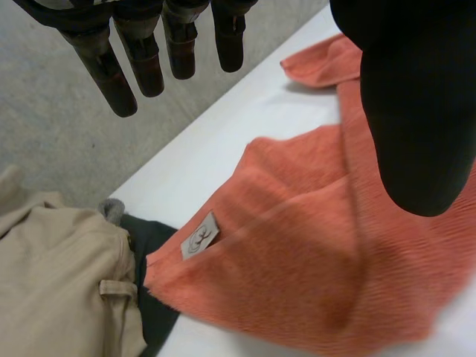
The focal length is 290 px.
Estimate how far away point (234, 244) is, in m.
0.238
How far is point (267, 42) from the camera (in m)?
0.753
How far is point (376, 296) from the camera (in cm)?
15.0
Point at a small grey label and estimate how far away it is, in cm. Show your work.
Position in the image: (199, 236)
Endpoints: (183, 258), (216, 221)
Span in pixels = √((216 - 183)² + (258 - 221)²) = 50 px
Real span ≈ 4.9 cm
Distance from the camera = focal length · real span / span in pixels = 290 · 4.9 / 50 = 28.4 cm
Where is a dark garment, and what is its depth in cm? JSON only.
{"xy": [152, 233], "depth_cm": 36.1}
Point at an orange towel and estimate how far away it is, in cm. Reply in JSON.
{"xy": [312, 246], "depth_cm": 19.4}
